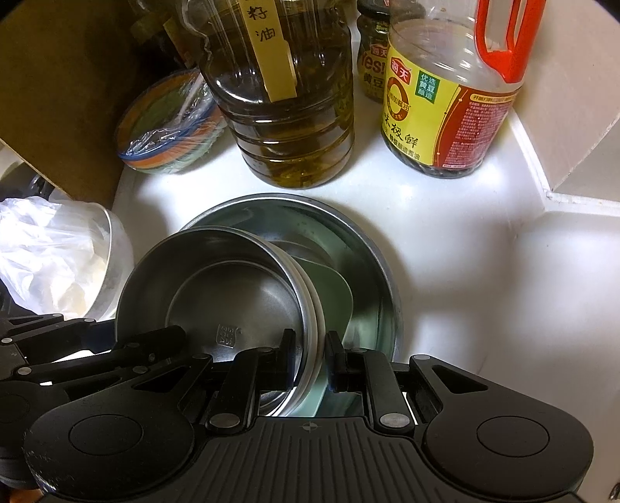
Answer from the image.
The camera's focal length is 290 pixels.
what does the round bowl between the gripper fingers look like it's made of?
shiny metal, probably stainless steel
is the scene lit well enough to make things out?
yes, it's bright enough to see the items clearly, though the upper left corner is darker.
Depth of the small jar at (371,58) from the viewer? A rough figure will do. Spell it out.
Two hundred twenty-nine millimetres
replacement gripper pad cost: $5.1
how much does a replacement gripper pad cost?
$5.1
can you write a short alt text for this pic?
a black robotic gripper over metal kitchenware on a white counter, with bottles behind it.
